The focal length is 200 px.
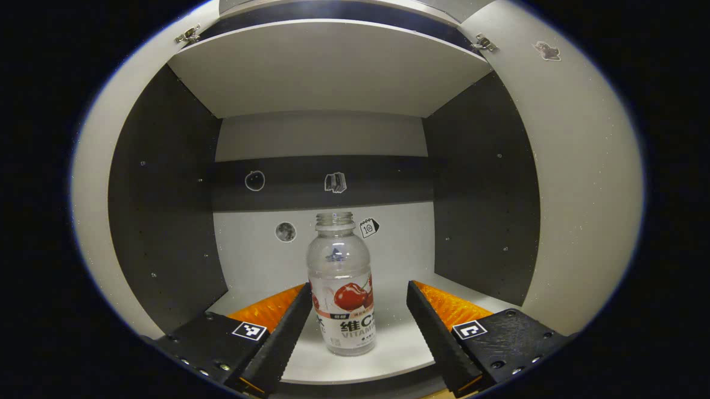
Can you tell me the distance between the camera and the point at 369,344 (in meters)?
0.157

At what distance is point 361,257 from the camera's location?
0.156 m

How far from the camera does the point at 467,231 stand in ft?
0.971

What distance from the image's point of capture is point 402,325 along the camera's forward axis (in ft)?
0.710

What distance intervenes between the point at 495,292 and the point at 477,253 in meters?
0.086

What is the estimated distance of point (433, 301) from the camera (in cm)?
10.9

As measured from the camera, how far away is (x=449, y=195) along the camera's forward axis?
0.347 metres

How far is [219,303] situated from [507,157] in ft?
1.830

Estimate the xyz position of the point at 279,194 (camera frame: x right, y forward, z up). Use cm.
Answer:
(-13.8, 33.5, 1.1)

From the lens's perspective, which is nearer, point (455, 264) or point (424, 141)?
point (455, 264)

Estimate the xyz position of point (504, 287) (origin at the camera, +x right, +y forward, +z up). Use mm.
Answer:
(222, 193, -149)

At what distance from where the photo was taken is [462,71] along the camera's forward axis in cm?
20.2

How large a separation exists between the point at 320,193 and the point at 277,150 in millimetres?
128

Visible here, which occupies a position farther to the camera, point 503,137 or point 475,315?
point 503,137

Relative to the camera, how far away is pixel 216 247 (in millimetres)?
300

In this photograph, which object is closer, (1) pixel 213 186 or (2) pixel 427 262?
(1) pixel 213 186

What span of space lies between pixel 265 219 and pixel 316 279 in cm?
22.8

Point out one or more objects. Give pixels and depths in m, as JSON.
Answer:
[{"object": "bottle", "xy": [341, 293], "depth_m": 0.142}]
